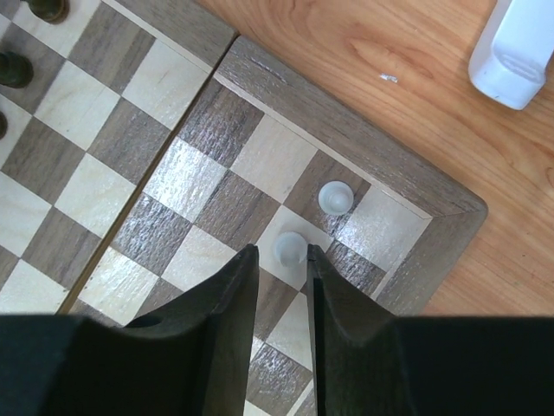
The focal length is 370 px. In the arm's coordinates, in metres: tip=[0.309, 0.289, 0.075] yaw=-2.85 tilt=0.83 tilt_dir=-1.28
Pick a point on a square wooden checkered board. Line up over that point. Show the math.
Square wooden checkered board: at (115, 205)
Where the gripper would land: (284, 246)
Error right in the picture ≈ -0.078 m
Error up in the picture ≈ 0.018 m
Picture right, in the arm's axes = (cos(yaw), sin(yaw)) = (cos(-2.85), sin(-2.85)) = (-0.958, -0.287)
Picture up, in the arm's axes = (-sin(yaw), cos(yaw)) = (0.287, -0.958)
Move = error right × picture right + error up × picture up = -0.078 × (-0.958, -0.287) + 0.018 × (0.287, -0.958) = (0.080, 0.005) m
New position = tip + move = (0.309, 0.289) + (0.080, 0.005) = (0.389, 0.294) m
Length of the move = √(0.080² + 0.005²) = 0.080 m
Lined up before the move (within 0.02 m)? 0.080 ≥ 0.02, so no
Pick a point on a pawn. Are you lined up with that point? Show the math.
Pawn: at (5, 65)
Where the gripper would land: (284, 246)
Error right in the picture ≈ -0.117 m
Error up in the picture ≈ 0.079 m
Picture right, in the arm's axes = (cos(yaw), sin(yaw)) = (cos(-2.85), sin(-2.85)) = (-0.958, -0.287)
Picture up, in the arm's axes = (-sin(yaw), cos(yaw)) = (0.287, -0.958)
Move = error right × picture right + error up × picture up = -0.117 × (-0.958, -0.287) + 0.079 × (0.287, -0.958) = (0.135, -0.042) m
New position = tip + move = (0.309, 0.289) + (0.135, -0.042) = (0.444, 0.247) m
Length of the move = √(0.135² + (-0.042)²) = 0.141 m
Lined up (within 0.02 m)? 0.141 ≥ 0.02, so no
